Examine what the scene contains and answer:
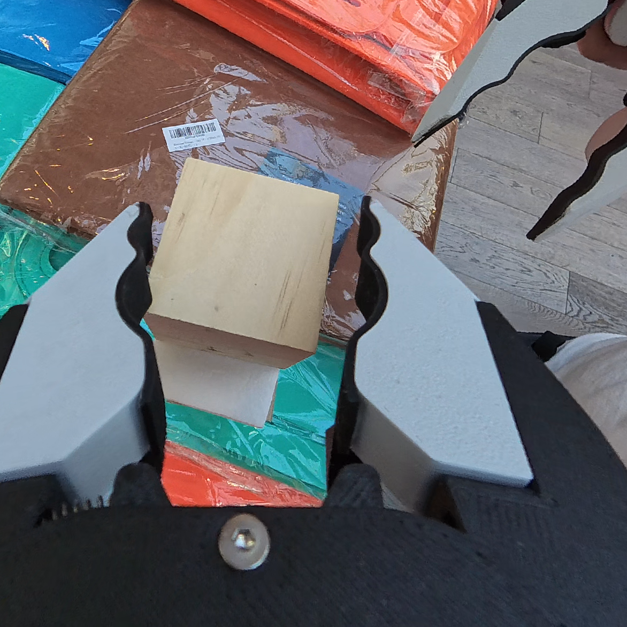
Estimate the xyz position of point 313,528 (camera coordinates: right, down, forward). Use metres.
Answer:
(-0.001, 0.024, 0.057)

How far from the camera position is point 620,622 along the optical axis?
58 millimetres

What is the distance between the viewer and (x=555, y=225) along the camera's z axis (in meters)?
0.229

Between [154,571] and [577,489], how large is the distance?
56mm

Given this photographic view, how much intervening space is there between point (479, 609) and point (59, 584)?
0.045 metres

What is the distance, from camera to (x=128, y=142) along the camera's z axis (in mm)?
317

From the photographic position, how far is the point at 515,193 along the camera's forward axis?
5.447ft

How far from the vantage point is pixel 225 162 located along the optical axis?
33.6 centimetres

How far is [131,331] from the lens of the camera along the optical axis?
81 mm

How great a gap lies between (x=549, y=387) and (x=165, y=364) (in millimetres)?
132

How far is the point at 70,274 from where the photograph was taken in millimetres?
93

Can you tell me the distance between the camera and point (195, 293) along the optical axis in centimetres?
12.4

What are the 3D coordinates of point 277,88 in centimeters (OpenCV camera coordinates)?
(-3.5, -21.3, 37.2)

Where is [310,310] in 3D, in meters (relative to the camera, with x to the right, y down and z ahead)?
(-0.002, -0.003, 0.131)

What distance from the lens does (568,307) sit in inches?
63.28
